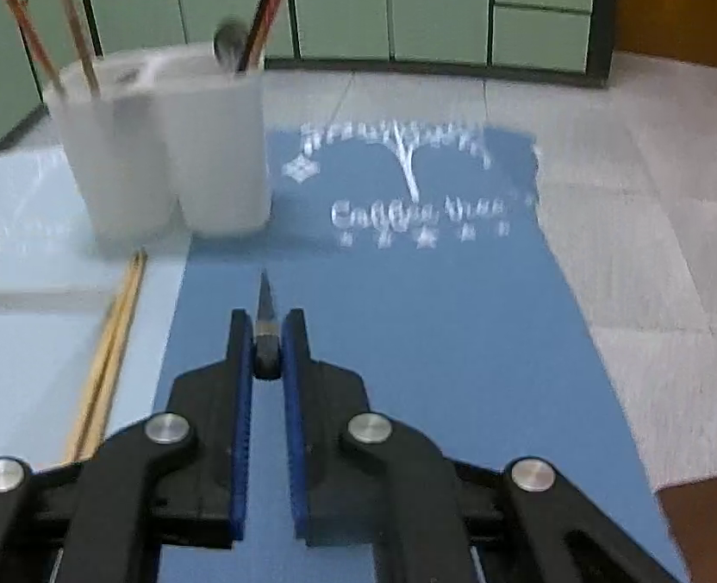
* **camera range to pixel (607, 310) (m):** 1.00
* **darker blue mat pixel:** (394, 324)
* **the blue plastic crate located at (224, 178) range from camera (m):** No blue plastic crate in this image
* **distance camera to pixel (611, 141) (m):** 1.47
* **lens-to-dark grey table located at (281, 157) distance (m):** Not found
